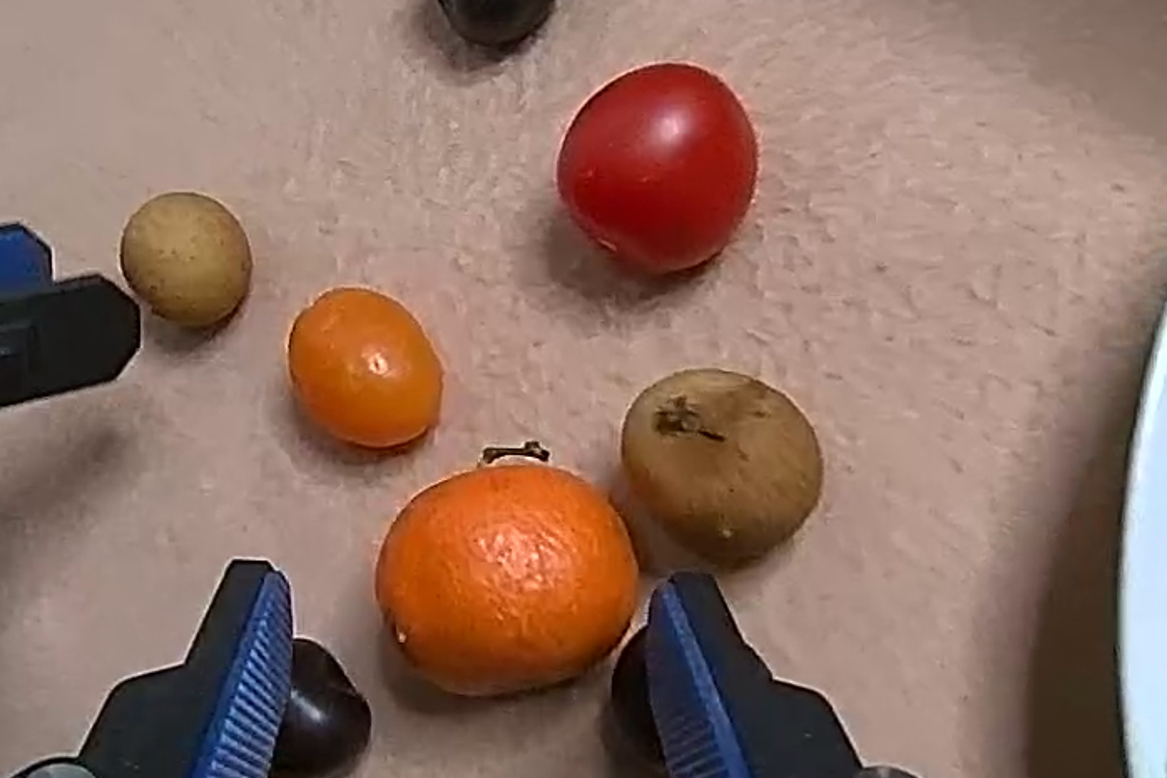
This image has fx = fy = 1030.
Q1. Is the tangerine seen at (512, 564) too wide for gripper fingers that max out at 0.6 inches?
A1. yes

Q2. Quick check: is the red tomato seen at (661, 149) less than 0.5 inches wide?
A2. no

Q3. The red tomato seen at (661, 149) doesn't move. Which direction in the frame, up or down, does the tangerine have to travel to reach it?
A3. up

